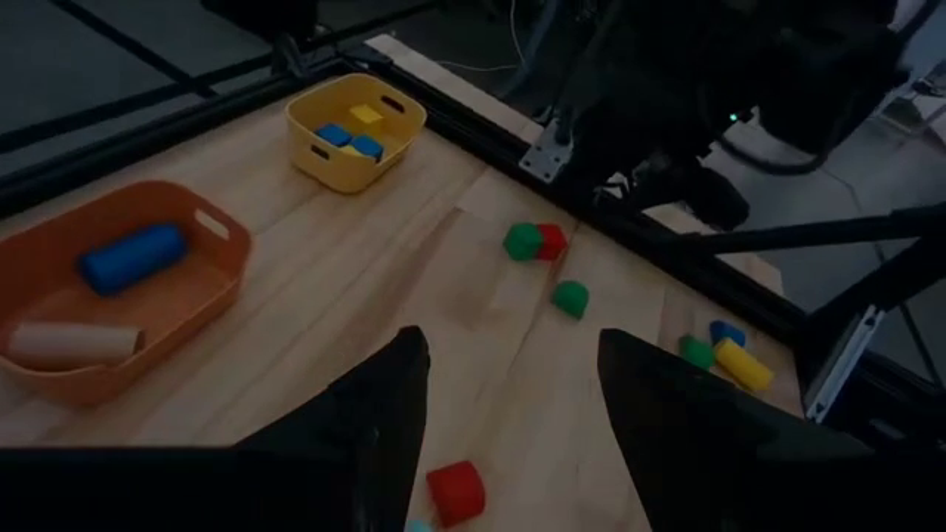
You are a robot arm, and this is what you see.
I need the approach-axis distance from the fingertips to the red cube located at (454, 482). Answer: 6.4 in.
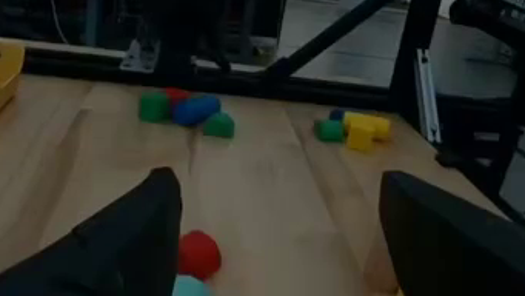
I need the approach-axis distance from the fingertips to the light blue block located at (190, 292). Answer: 6.6 in.
